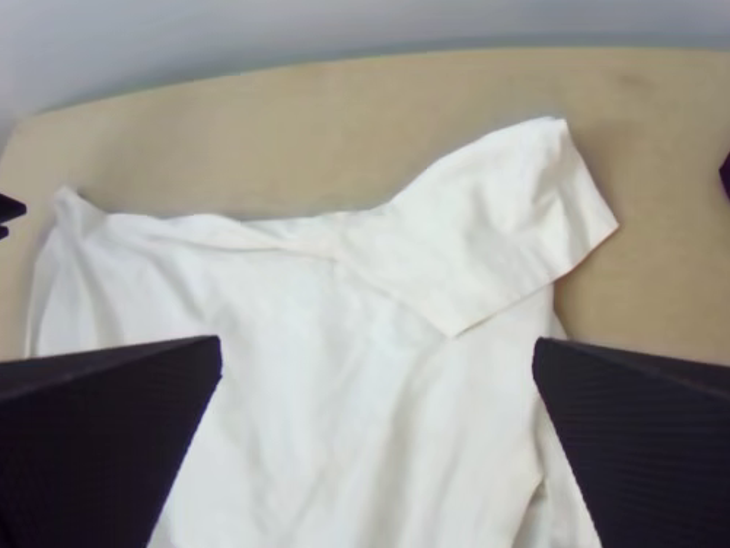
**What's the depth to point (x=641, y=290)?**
299 millimetres

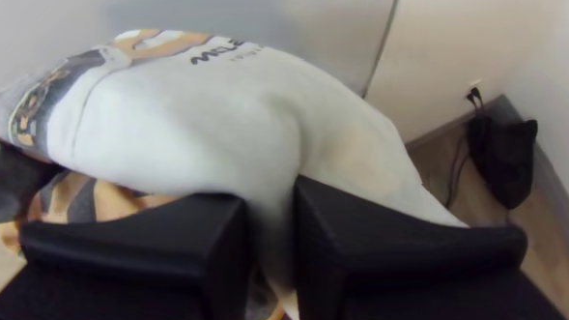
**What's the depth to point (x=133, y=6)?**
315 millimetres

